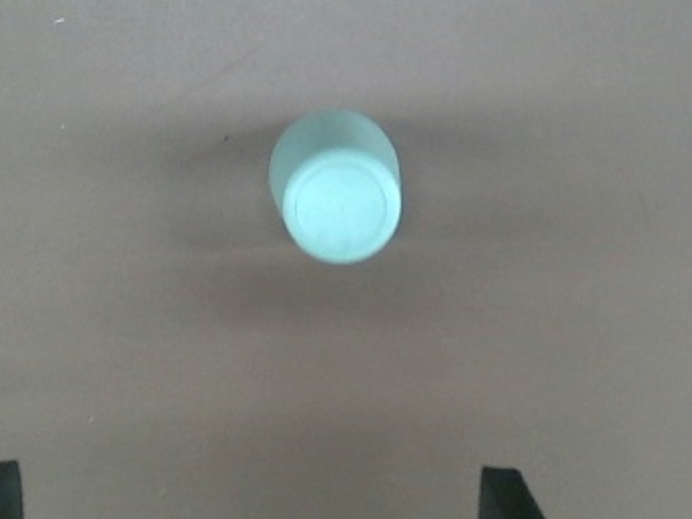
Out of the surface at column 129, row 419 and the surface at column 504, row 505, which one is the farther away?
the surface at column 129, row 419

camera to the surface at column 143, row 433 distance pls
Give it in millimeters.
about 487 millimeters

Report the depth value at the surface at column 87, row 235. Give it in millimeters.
about 446 millimeters

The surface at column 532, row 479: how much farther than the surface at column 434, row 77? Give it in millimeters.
about 83 millimeters

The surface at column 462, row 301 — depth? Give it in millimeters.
about 472 millimeters

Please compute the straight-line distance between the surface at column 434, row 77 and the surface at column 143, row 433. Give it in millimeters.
about 280 millimeters

